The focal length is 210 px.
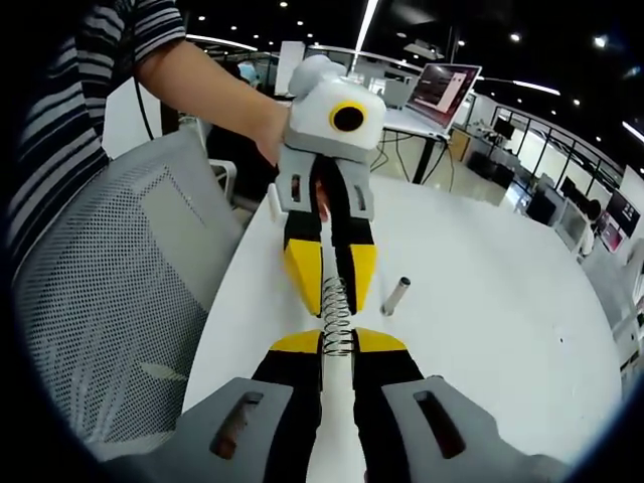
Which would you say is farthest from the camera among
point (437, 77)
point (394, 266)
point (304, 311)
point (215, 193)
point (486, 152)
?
point (486, 152)

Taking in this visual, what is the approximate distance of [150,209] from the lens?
153mm

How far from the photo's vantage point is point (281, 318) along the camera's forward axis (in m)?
0.209

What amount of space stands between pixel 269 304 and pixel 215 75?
0.905ft

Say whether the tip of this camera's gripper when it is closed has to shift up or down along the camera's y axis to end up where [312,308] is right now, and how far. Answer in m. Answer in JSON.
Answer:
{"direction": "up", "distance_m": 0.020}

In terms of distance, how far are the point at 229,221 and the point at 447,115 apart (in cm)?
59.0

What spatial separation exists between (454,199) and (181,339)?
25.96 inches

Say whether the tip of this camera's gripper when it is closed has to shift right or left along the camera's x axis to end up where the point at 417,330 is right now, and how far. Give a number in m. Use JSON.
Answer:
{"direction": "right", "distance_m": 0.096}

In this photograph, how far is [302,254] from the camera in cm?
13.1

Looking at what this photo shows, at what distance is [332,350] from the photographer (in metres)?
0.111

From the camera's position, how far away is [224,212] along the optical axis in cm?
26.7

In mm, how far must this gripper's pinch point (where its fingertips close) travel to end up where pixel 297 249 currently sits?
61

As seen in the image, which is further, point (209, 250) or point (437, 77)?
point (437, 77)

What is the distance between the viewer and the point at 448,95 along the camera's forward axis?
45.1 centimetres

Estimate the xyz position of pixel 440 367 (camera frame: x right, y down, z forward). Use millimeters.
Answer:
(120, 142, 181)

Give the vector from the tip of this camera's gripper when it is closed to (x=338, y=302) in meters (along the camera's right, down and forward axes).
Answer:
(0.001, -0.022, 0.004)

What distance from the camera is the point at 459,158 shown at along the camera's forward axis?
13.261ft

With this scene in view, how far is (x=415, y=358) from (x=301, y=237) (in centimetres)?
17.7

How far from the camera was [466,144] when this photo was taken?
3.809 meters

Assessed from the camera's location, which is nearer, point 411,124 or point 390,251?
point 390,251

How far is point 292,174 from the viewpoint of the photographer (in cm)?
15.3

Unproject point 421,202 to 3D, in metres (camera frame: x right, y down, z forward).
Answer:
(0.211, -0.084, 0.464)

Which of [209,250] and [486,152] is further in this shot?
[486,152]

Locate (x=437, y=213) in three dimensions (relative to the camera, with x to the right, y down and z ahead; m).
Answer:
(0.239, -0.056, 0.437)

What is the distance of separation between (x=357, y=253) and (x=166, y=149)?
0.224 m

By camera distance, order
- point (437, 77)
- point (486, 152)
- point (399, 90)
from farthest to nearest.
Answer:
point (399, 90) → point (486, 152) → point (437, 77)

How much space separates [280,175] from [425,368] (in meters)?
0.233
